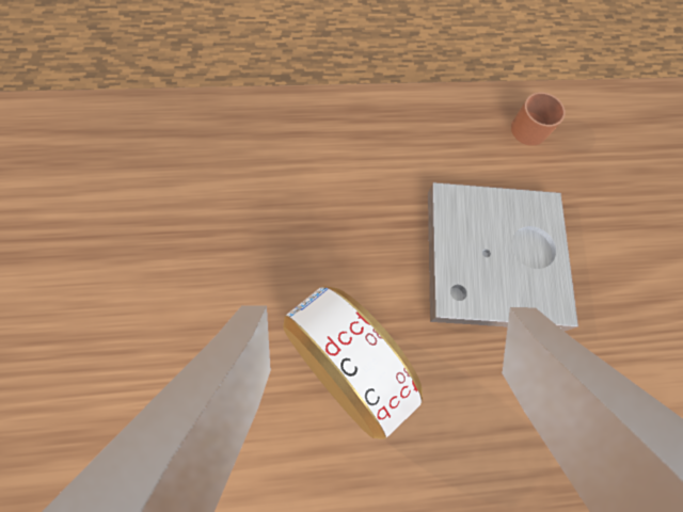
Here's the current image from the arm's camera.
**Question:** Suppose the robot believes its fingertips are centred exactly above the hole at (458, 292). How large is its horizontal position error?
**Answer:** 3.7in

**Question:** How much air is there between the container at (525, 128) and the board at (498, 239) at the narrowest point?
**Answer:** 1.9in

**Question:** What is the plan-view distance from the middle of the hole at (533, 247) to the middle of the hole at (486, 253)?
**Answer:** 1.4in

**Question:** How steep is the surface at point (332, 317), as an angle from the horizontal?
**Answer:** 29 degrees

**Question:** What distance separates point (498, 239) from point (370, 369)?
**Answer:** 6.1in

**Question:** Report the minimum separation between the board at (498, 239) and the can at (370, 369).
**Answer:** 1.9in

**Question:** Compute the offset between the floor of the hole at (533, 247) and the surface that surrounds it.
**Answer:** 0.2in

